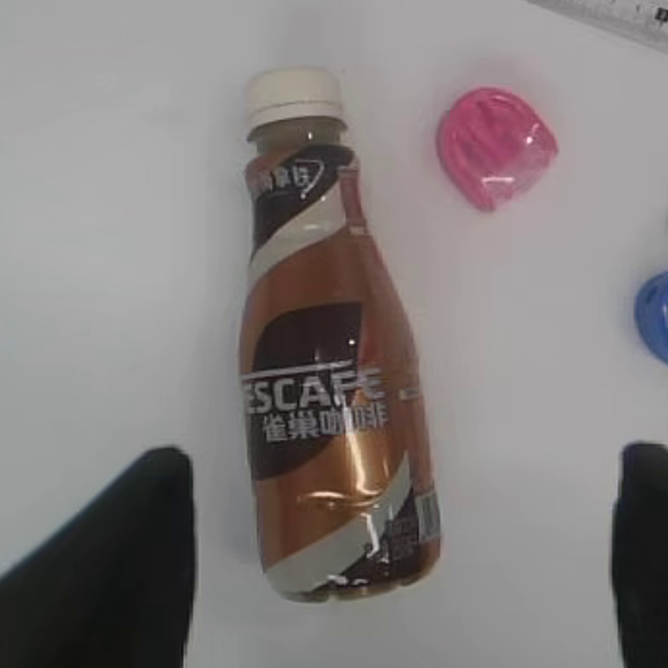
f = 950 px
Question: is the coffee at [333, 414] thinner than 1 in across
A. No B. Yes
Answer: A

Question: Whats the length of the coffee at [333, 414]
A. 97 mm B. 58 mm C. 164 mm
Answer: C

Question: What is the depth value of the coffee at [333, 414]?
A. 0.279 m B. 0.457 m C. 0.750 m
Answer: A

